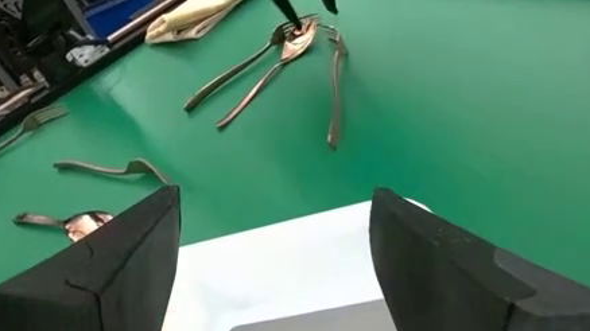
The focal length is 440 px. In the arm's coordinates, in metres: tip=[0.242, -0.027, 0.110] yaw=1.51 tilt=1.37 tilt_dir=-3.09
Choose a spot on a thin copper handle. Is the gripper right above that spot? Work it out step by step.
Thin copper handle: pixel (224, 123)
Where the gripper would land: below the image
Error right in the image ≈ -0.085 m
Error up in the image ≈ 0.257 m
Image right, in the arm's axes = (cos(yaw), sin(yaw)) = (cos(1.51), sin(1.51)) = (0.061, 0.998)
Image up, in the arm's axes = (-sin(yaw), cos(yaw)) = (-0.998, 0.061)
Move = error right × image right + error up × image up = -0.085 × (0.061, 0.998) + 0.257 × (-0.998, 0.061) = (-0.262, -0.069) m
Target = tip + move = (0.242, -0.027) + (-0.262, -0.069) = (-0.020, -0.096) m
Distance to move = √((-0.262)² + (-0.069)²) = 0.271 m
Lined up (within 0.02 m)? 0.271 ≥ 0.02, so no
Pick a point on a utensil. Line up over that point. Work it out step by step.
Utensil: pixel (299, 38)
Where the gripper would land: below the image
Error right in the image ≈ 0.005 m
Error up in the image ≈ 0.348 m
Image right, in the arm's axes = (cos(yaw), sin(yaw)) = (cos(1.51), sin(1.51)) = (0.061, 0.998)
Image up, in the arm's axes = (-sin(yaw), cos(yaw)) = (-0.998, 0.061)
Move = error right × image right + error up × image up = 0.005 × (0.061, 0.998) + 0.348 × (-0.998, 0.061) = (-0.347, 0.026) m
Target = tip + move = (0.242, -0.027) + (-0.347, 0.026) = (-0.105, -0.001) m
Distance to move = √((-0.347)² + 0.026²) = 0.348 m
Lined up already (within 0.02 m)? 0.348 ≥ 0.02, so no
